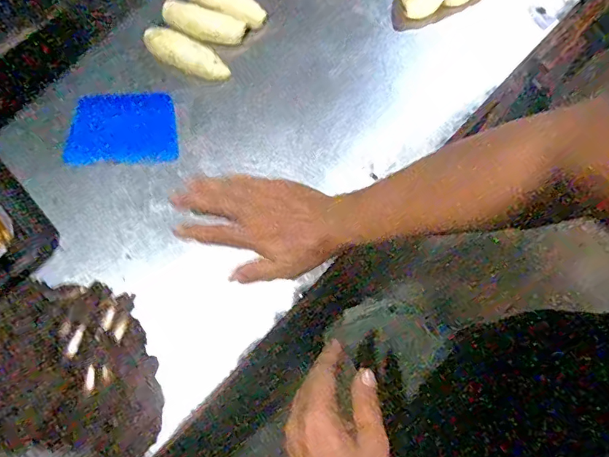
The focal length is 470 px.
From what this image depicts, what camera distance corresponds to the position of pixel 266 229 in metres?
0.435

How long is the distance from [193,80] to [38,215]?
0.231 metres

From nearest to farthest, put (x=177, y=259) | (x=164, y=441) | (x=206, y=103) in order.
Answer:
(x=164, y=441) < (x=177, y=259) < (x=206, y=103)

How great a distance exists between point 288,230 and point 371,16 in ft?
1.009

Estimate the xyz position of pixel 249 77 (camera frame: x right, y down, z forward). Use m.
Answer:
(-0.065, -0.177, 0.544)

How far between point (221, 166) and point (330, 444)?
1.004 ft

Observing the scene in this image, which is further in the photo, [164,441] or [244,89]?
[244,89]

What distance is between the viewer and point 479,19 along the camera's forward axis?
570mm

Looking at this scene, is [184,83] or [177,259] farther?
[184,83]

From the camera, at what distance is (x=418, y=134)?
0.529m

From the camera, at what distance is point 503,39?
56.3cm

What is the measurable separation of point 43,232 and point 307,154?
0.298 metres

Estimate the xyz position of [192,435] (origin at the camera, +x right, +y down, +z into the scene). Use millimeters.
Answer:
(-104, 191, 427)

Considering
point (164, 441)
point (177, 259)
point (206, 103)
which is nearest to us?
point (164, 441)

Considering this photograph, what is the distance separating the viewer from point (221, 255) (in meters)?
0.485

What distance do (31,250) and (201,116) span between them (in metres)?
0.234

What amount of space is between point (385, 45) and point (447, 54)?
0.072 m

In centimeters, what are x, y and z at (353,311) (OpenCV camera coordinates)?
(4.1, 6.9, 39.6)

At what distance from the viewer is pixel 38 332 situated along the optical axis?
450 millimetres

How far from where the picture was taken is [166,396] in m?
0.454

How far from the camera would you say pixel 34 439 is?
40.6 cm

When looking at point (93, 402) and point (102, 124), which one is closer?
point (93, 402)

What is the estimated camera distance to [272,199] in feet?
1.454
